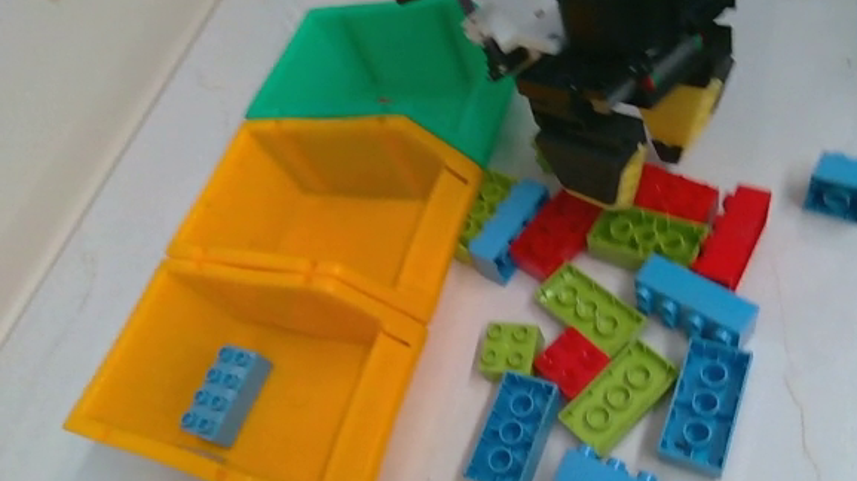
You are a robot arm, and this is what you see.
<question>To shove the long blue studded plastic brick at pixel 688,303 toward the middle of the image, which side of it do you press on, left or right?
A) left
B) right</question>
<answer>B)</answer>
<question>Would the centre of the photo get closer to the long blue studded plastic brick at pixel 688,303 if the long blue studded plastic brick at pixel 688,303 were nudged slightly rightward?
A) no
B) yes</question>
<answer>A)</answer>
